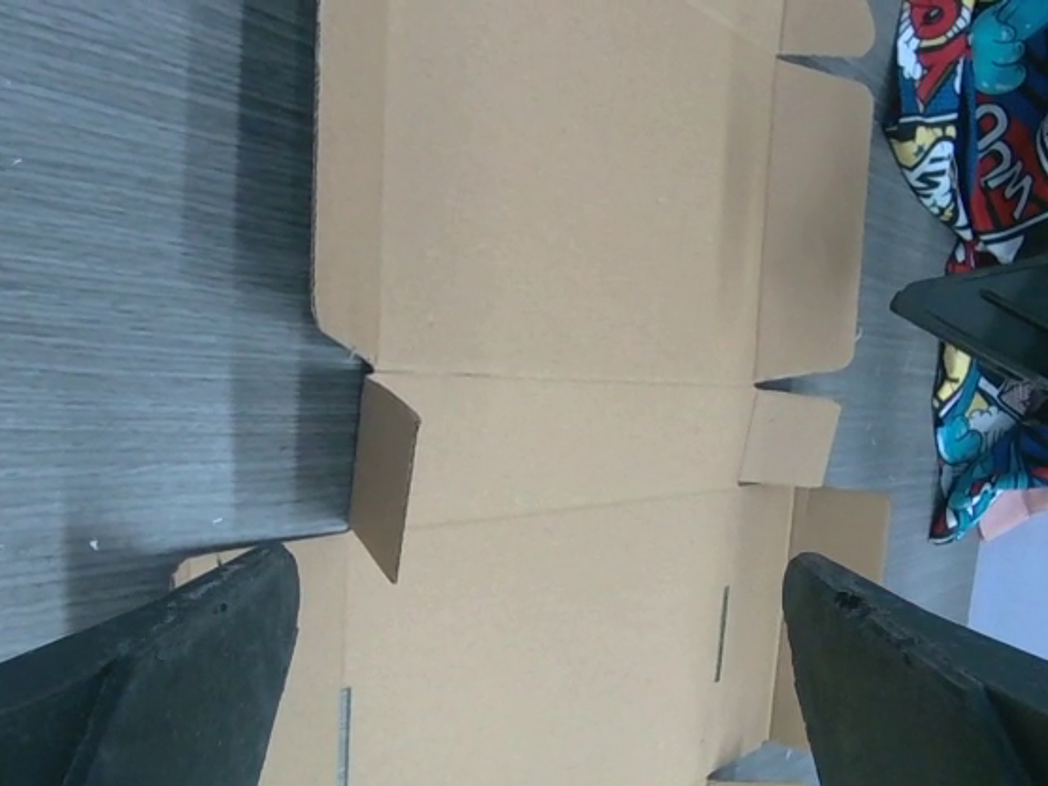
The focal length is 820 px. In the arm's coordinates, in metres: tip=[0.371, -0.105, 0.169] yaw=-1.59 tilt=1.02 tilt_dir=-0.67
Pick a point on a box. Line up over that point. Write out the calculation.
Box: pixel (592, 174)
Spot straight below the gripper: (199, 470)
Offset right in the image: about 0.176 m
Offset up in the image: about 0.115 m
Image right, in the arm's axes = (cos(yaw), sin(yaw)) = (cos(-1.59), sin(-1.59)) = (-0.019, -1.000)
Image up, in the arm's axes = (-sin(yaw), cos(yaw)) = (1.000, -0.019)
Move = offset right * image right + offset up * image up = 0.176 * (-0.019, -1.000) + 0.115 * (1.000, -0.019) = (0.112, -0.178) m
Goal = tip + move = (0.371, -0.105) + (0.112, -0.178) = (0.483, -0.283) m
Length of the move = sqrt(0.112^2 + (-0.178)^2) = 0.210 m
Lined up before moving (within 0.02 m)? 0.210 >= 0.02, so no
